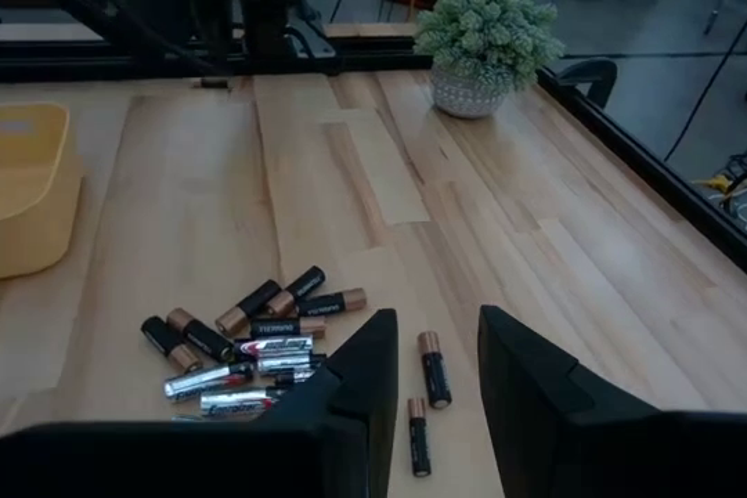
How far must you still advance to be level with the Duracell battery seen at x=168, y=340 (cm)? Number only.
14.5
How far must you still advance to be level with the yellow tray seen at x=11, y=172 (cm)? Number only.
28.9
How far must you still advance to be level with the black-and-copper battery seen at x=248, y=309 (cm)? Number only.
17.5
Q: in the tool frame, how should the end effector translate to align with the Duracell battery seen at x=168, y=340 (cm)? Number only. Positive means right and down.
-14.6, +9.4
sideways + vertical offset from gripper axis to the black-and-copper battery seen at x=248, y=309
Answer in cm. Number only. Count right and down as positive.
-10.4, +8.8
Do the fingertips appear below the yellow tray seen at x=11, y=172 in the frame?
yes
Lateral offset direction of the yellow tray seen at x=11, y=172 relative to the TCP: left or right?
left
